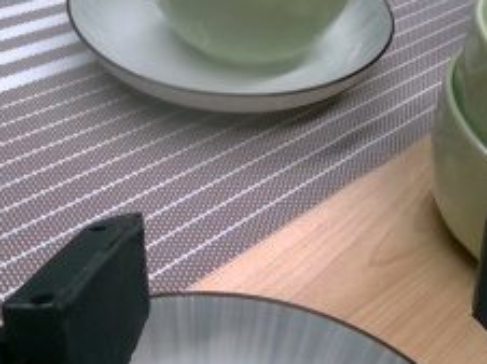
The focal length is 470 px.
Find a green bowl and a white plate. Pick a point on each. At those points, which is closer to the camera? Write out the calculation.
Green bowl: pixel (253, 16), depth ≈ 21.4 cm
White plate: pixel (117, 18), depth ≈ 26.9 cm
Compare the depths: 21.4 < 26.9
Closer: green bowl
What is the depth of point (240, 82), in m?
0.252
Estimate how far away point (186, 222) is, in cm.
19.9
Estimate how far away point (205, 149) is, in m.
0.229
